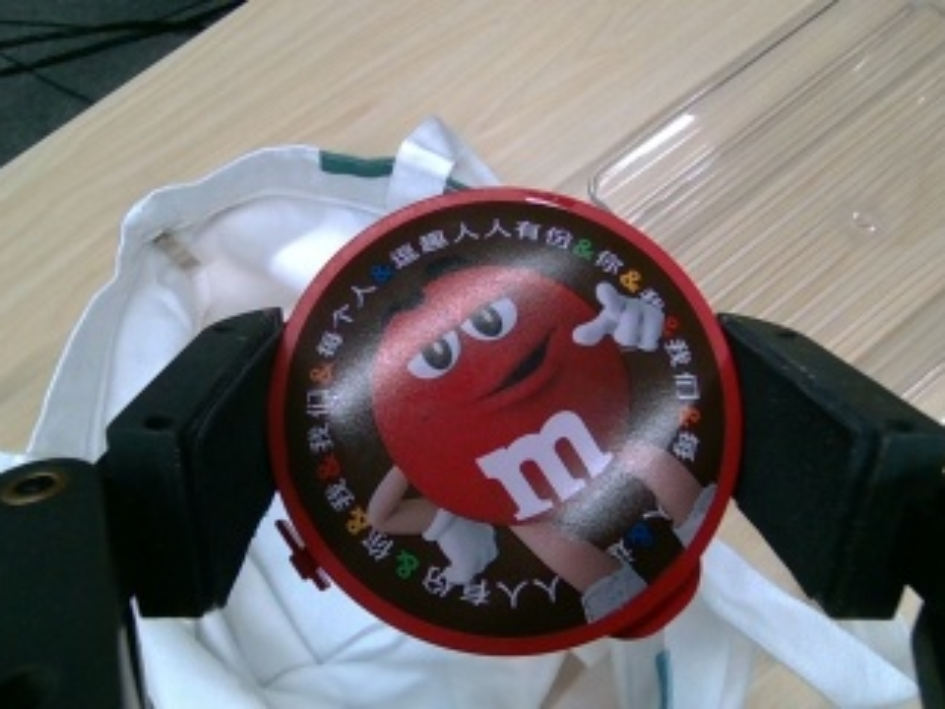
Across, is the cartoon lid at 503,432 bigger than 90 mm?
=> no
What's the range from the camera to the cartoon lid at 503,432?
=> I'd estimate 3.1 in.
